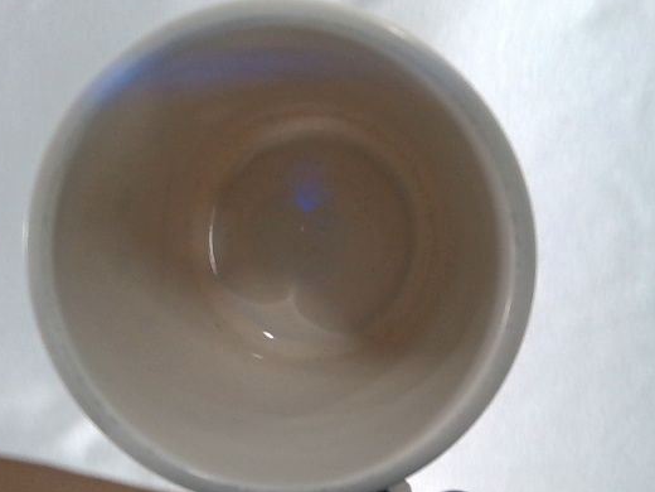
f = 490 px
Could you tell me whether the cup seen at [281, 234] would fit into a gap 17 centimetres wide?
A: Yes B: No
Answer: A
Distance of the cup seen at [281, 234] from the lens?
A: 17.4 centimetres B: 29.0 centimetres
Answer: A
